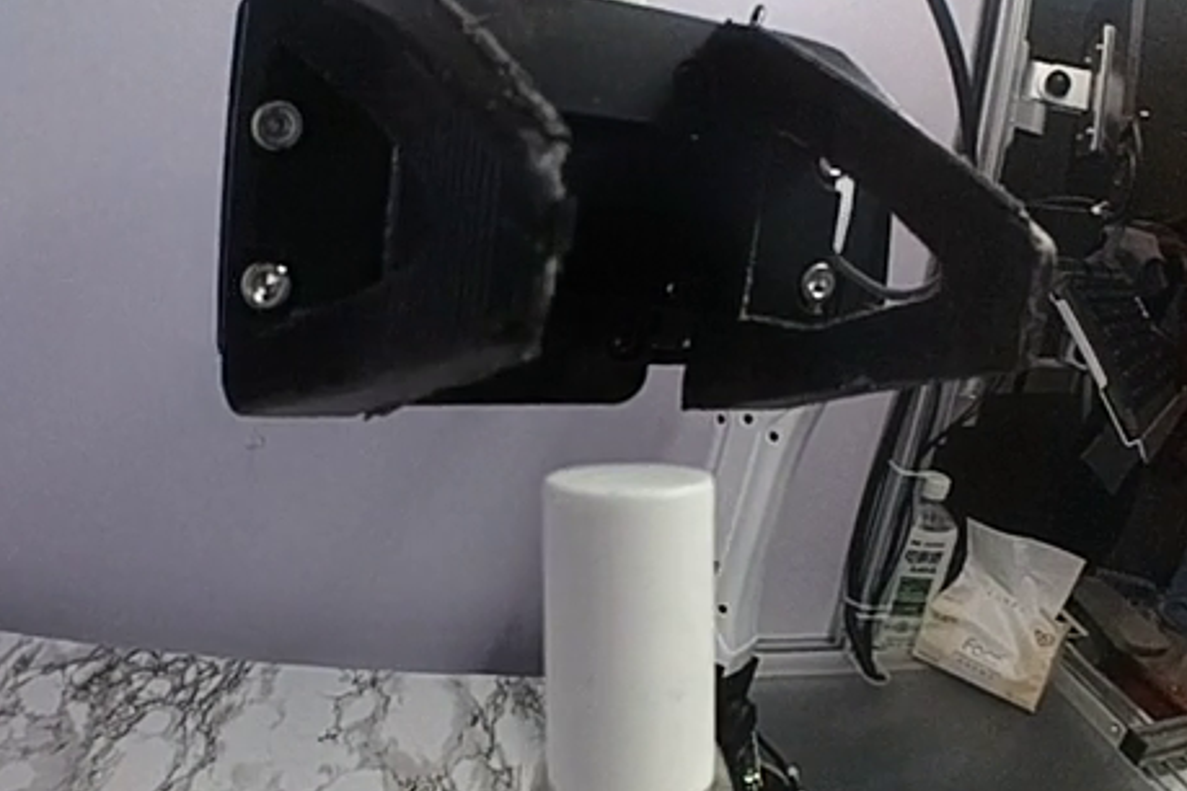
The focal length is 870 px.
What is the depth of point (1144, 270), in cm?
128.9
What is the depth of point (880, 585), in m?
0.81
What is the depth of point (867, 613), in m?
0.82
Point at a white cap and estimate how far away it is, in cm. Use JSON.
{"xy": [627, 528], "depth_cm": 7.4}
